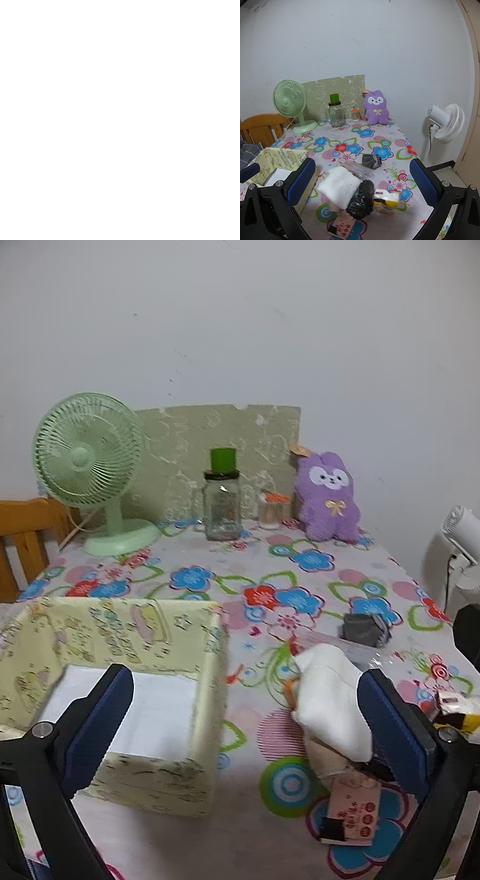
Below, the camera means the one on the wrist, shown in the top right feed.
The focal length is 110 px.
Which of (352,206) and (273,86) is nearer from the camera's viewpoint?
(352,206)

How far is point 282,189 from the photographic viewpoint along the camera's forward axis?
5.8cm

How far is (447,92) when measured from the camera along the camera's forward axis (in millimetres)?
714

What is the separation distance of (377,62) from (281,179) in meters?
0.779

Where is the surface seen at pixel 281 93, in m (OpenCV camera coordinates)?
(-0.411, -0.144, 0.484)

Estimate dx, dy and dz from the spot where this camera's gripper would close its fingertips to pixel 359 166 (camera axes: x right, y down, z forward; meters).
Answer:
(-0.007, 0.083, 0.168)

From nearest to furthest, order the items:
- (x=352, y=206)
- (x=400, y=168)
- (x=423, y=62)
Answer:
(x=352, y=206) → (x=400, y=168) → (x=423, y=62)

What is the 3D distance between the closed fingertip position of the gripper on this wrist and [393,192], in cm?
11.5

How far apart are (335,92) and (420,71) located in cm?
61.4

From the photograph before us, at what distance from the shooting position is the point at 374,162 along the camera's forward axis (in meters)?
0.315

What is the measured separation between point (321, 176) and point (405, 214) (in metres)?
0.264

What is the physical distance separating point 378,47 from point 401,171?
706mm

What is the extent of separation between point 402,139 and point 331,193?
1.245 feet

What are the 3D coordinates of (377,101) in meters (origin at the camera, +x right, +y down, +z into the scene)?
(0.098, -0.110, 0.652)

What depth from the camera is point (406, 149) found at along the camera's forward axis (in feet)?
1.316

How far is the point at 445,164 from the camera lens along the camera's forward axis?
100.8 centimetres

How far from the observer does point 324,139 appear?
52.1 centimetres

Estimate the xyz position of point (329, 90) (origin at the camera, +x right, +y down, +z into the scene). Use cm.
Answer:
(-19.9, -19.5, 72.4)

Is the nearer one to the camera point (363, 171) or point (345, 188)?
point (345, 188)

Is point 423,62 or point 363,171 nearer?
point 363,171

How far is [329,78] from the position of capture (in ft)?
2.281

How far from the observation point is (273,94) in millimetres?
492

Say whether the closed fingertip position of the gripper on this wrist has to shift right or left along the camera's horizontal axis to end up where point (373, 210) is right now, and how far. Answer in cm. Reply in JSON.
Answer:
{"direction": "right", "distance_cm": 2.6}

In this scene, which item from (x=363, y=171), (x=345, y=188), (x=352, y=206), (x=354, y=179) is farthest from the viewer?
(x=363, y=171)

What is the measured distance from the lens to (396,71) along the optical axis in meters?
0.679

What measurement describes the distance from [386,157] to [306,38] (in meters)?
0.865

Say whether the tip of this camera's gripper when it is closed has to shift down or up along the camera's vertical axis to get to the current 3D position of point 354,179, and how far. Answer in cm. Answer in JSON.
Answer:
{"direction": "down", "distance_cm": 9.4}
